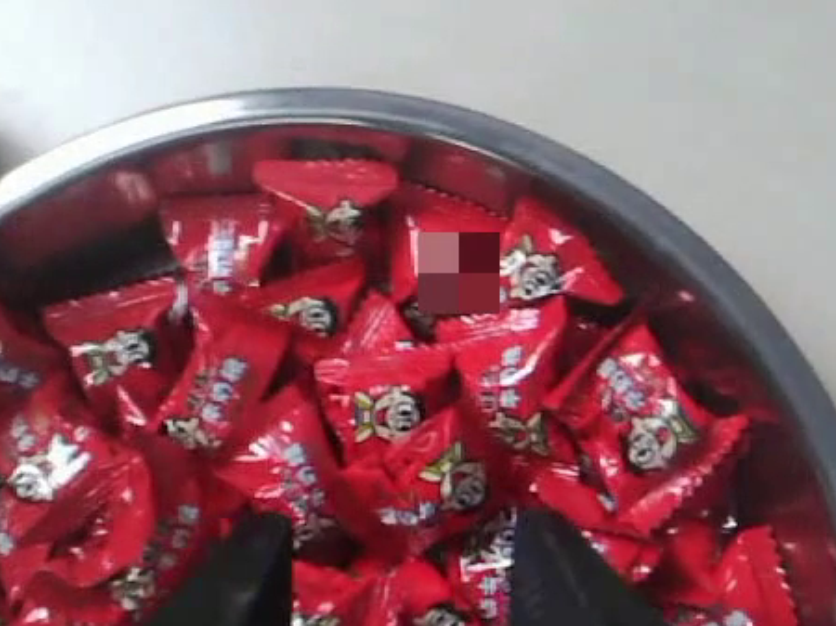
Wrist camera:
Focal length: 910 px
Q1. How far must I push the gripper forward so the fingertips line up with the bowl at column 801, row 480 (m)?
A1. 0.051 m

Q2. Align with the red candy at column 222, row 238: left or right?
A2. left

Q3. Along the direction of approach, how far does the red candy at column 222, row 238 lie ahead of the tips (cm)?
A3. 10.2 cm

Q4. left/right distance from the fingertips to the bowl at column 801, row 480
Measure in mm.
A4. 75 mm right

